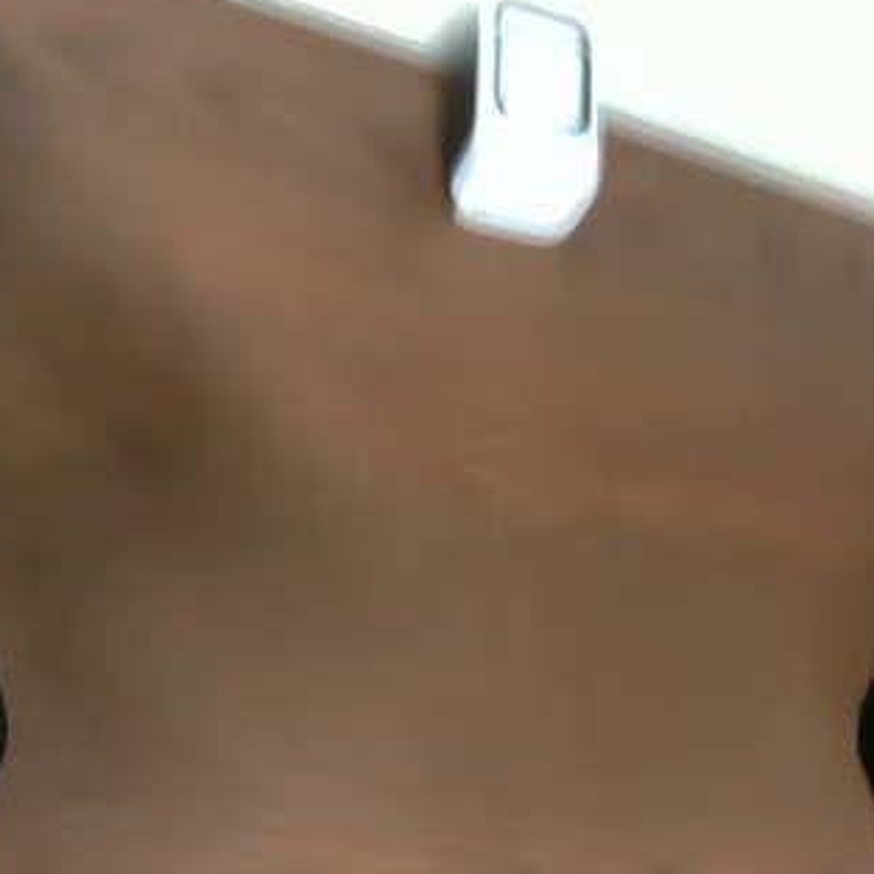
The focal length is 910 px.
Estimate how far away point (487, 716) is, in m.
0.447
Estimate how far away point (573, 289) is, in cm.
62.0
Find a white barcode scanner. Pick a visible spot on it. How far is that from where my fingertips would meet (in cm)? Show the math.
Where the fingertips would meet: pixel (414, 694), depth: about 9.5 cm
White barcode scanner: pixel (526, 160), depth: about 56.3 cm
Forward = object depth - fingertip depth = 56.3 - 9.5 = 46.8 cm
Right of the fingertips: about 6.4 cm
Down from the fingertips: about -16.5 cm
Straight-line distance = sqrt(forward^2 + right^2 + down^2) = sqrt(46.8^2 + 6.4^2 + (-16.5)^2) = 50.0 cm
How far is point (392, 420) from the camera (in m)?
0.508
